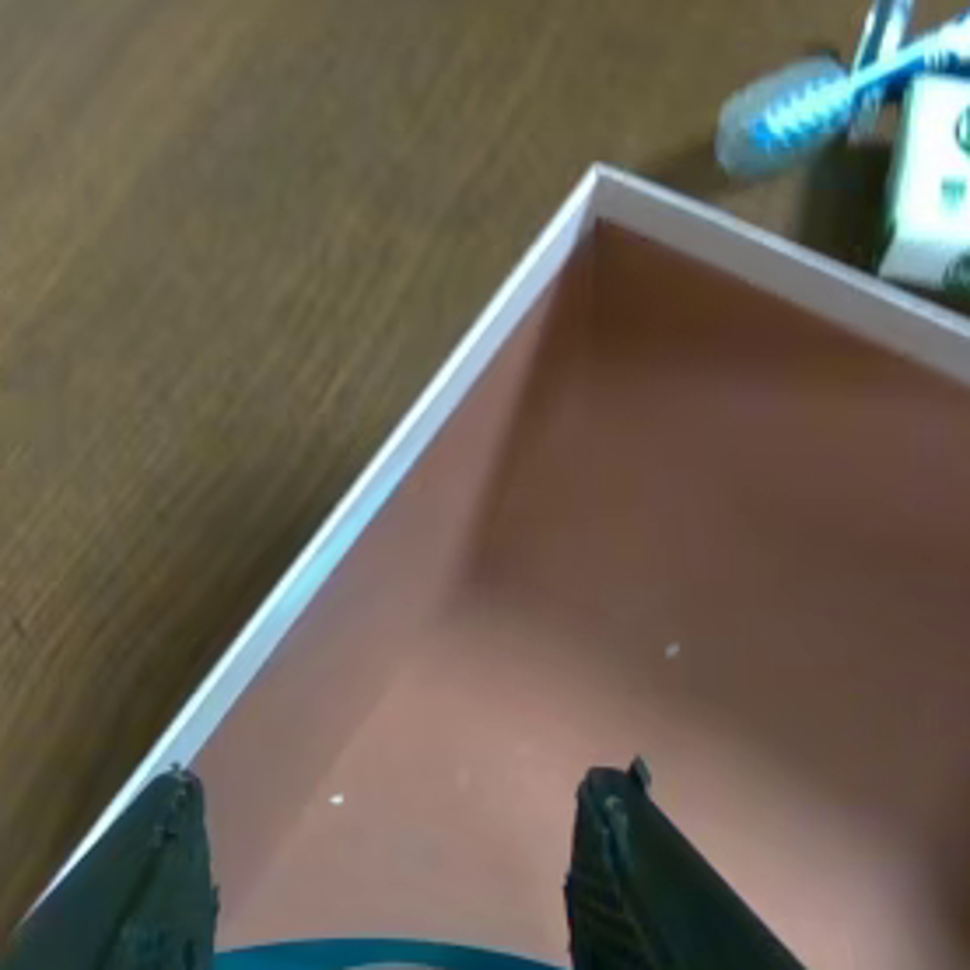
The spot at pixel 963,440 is 0.073 metres above the tabletop.
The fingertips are 0.161 metres off the tabletop.
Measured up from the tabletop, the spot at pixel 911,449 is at 0.064 metres.
